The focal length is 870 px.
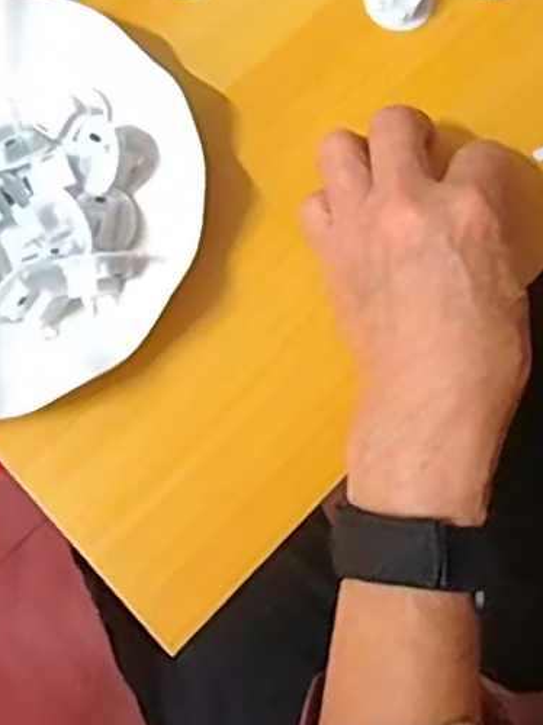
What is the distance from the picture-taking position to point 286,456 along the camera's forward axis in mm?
388

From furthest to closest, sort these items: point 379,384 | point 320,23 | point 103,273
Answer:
point 320,23 → point 103,273 → point 379,384

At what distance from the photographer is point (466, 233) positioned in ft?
0.99

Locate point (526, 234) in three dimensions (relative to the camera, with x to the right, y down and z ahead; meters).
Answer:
(0.098, -0.049, 0.325)

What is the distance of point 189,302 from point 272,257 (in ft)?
0.14

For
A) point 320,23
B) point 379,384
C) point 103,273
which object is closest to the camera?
point 379,384

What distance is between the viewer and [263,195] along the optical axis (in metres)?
0.39

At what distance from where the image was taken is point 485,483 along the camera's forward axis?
29.3 centimetres

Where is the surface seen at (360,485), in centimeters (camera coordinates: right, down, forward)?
(3.2, 4.2, 31.0)

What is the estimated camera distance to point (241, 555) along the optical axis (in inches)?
14.80

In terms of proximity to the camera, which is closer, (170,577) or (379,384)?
(379,384)

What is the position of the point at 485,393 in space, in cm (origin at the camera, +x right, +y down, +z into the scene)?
(7.3, 1.0, 29.7)

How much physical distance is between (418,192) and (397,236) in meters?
0.02

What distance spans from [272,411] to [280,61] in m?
0.16

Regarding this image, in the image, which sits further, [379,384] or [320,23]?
[320,23]

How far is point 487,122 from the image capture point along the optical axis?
1.341ft

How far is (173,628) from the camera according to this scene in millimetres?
356

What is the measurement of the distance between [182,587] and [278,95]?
0.22m

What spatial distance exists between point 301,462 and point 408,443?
0.324 feet

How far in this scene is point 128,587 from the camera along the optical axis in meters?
0.35

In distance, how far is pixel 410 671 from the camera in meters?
0.30
